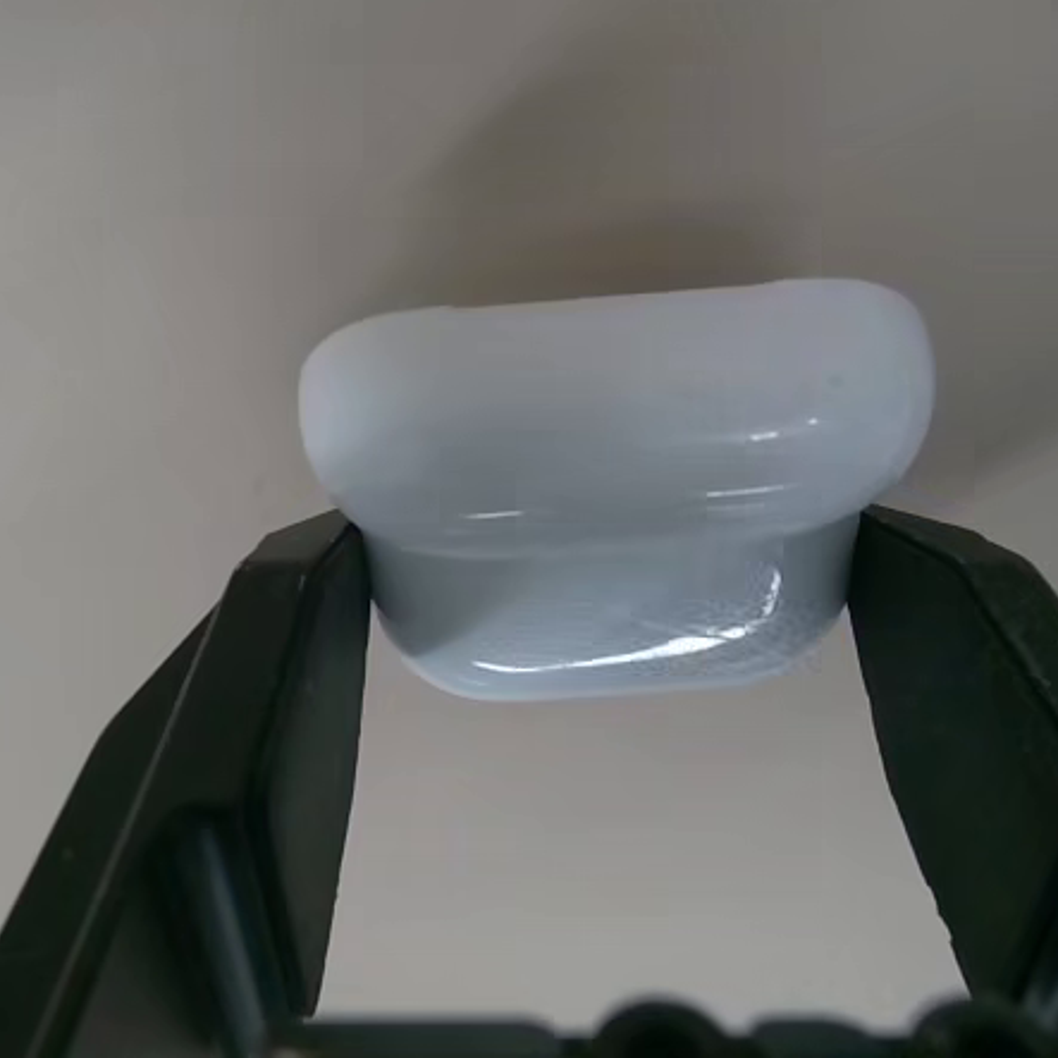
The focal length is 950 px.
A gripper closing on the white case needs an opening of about two inches.
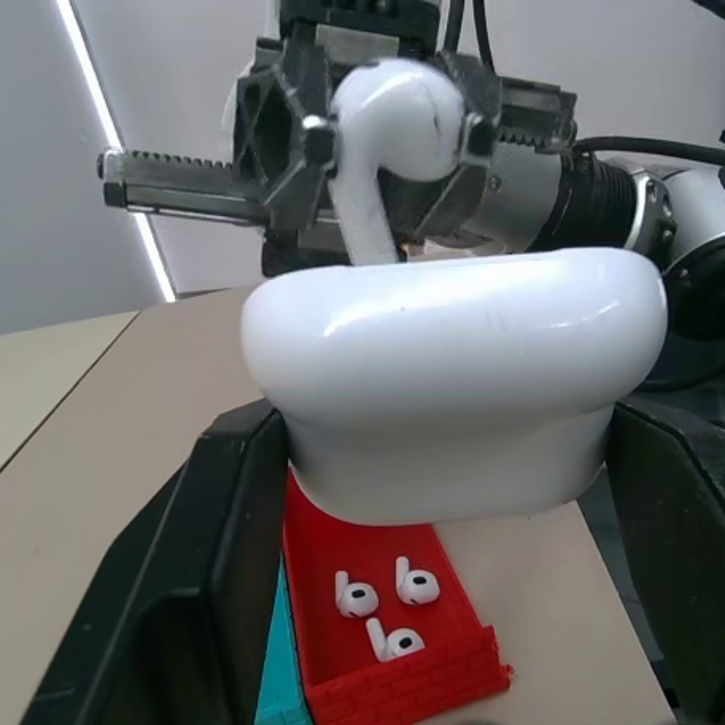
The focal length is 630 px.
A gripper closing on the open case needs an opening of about two inches.
